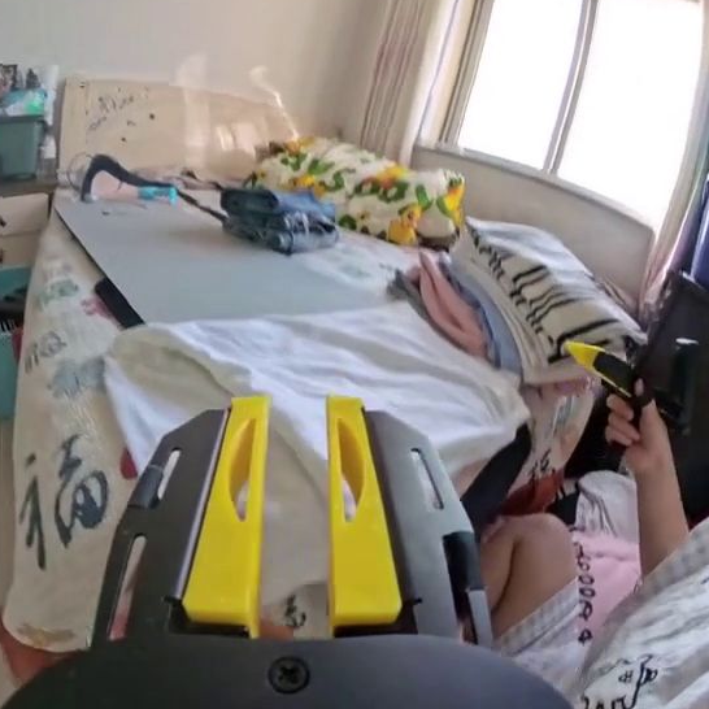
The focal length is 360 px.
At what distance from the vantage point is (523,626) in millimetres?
425

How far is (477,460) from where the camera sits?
0.409 meters

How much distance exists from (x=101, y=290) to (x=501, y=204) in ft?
6.310

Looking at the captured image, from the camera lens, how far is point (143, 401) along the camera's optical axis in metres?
0.291

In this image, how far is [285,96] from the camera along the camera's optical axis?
216.0 centimetres

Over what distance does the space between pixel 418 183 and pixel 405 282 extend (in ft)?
3.081

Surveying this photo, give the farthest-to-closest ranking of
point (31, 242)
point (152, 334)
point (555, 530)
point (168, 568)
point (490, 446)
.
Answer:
point (31, 242) > point (555, 530) > point (490, 446) > point (152, 334) > point (168, 568)

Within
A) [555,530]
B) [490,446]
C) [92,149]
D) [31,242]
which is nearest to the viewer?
[490,446]

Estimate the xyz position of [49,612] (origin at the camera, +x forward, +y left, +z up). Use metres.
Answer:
(0.161, 0.220, -0.190)

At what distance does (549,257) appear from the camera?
687 millimetres

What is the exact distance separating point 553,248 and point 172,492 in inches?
34.33

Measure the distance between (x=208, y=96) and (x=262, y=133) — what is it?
450mm

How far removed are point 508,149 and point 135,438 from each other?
2.422 m

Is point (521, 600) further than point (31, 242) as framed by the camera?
No

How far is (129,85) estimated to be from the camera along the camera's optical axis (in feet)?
4.805

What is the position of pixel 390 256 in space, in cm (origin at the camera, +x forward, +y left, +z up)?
(122.4, -12.6, 33.3)

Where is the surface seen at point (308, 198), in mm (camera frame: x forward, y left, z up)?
(1059, 130, 481)

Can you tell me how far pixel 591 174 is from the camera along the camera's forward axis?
1637 millimetres

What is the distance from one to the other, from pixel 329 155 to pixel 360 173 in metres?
0.225

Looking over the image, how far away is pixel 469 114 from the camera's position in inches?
81.25

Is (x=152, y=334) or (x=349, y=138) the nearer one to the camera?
(x=152, y=334)

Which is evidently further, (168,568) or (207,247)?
(207,247)

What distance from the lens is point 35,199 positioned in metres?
1.138
